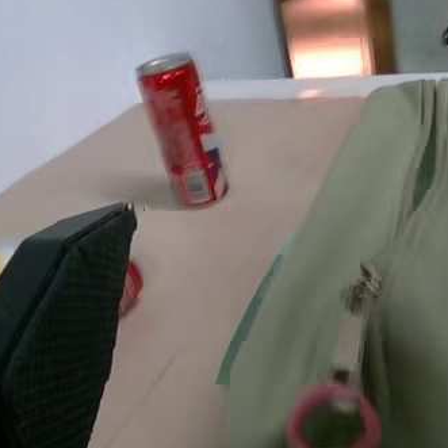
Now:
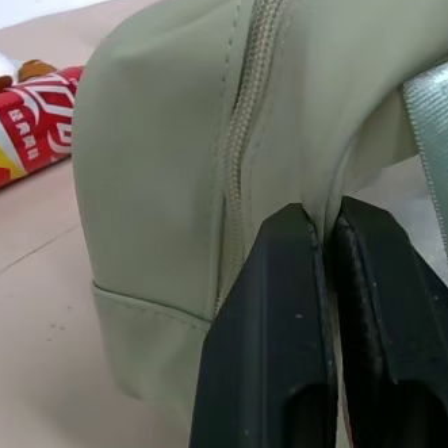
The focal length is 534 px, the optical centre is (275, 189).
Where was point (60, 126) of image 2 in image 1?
hidden
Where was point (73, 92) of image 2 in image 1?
hidden
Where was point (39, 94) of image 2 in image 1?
hidden
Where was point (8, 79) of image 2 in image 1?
hidden
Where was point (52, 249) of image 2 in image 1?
[123, 438]
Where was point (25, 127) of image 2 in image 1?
hidden
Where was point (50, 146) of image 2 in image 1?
hidden
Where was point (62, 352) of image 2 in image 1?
out of view
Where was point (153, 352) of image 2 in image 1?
out of view
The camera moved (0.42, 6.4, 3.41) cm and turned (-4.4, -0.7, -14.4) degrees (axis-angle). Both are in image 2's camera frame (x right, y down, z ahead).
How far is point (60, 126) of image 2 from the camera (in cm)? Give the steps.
Match in image 1: hidden, so can't triangulate
Depth ≈ 33.7 cm
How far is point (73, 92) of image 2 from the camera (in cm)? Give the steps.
Match in image 1: hidden, so can't triangulate
Depth ≈ 34.8 cm
